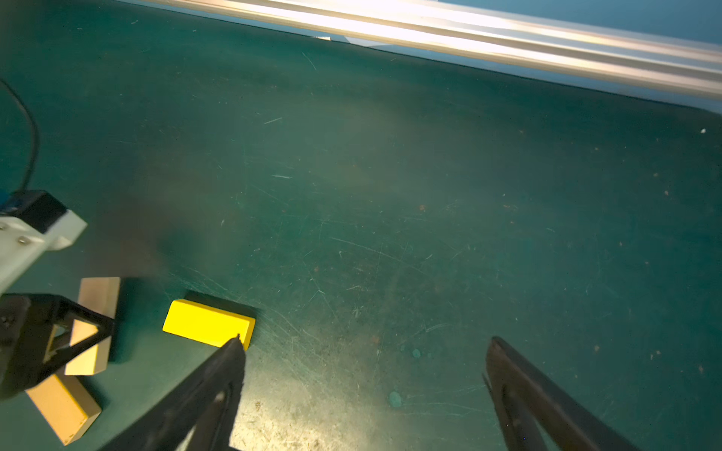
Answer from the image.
the yellow block at x=196, y=321 end-to-end length: 9.4 centimetres.
